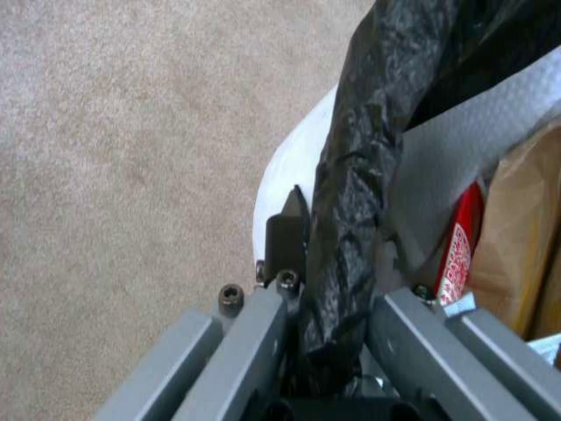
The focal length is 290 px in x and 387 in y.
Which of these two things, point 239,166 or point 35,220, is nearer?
point 35,220

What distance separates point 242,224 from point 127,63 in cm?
29.2

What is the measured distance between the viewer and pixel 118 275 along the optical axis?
1.316 feet

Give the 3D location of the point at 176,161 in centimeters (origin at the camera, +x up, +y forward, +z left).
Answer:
(6.2, 48.6, 17.5)

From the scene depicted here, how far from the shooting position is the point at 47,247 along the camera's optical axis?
374 millimetres

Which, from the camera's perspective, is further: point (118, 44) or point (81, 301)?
point (118, 44)

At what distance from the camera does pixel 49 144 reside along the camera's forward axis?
40.9 centimetres

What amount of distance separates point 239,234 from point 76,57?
343 mm

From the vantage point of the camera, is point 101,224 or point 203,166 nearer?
point 101,224

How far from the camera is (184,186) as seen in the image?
18.84 inches

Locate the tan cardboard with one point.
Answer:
(519, 234)

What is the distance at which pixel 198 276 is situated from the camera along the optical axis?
0.448 metres

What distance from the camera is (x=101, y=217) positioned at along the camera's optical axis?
16.24 inches

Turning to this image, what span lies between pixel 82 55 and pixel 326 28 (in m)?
0.579

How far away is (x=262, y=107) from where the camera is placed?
1.968 feet

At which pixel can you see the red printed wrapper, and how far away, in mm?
[458,251], 142 mm

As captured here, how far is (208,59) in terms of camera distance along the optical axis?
1.883 feet

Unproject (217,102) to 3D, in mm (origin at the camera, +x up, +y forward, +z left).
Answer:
(158, 555, 120)

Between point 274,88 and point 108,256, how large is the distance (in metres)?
0.411

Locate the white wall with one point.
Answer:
(286,169)
